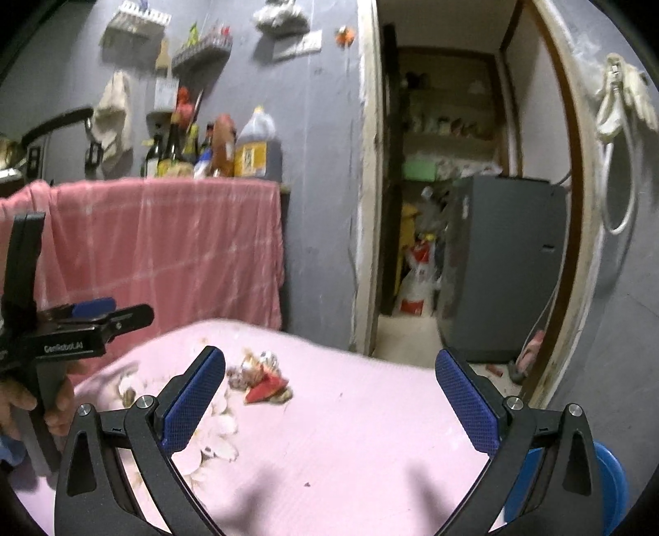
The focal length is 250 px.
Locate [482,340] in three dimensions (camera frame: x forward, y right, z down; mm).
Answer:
(968, 710, 298)

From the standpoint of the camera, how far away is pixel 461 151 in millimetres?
1541

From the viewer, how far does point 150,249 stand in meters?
0.321

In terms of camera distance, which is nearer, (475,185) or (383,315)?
(475,185)

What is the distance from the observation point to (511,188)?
76.9 centimetres

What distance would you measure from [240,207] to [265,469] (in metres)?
0.485

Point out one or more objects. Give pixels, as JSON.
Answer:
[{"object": "blue bin", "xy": [606, 473]}]

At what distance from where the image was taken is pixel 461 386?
8.0 cm

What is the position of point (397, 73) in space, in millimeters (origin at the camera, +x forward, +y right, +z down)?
(1175, 446, -1273)

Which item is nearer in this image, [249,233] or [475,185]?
[249,233]

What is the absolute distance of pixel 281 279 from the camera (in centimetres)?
71.5

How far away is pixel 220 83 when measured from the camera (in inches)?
27.13

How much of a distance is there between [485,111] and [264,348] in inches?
83.36

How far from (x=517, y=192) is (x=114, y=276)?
122.4cm

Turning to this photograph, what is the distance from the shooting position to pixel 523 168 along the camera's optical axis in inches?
47.46

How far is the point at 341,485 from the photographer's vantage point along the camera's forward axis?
0.464 ft

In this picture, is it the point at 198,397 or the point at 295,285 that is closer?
the point at 198,397

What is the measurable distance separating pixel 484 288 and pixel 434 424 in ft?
2.977
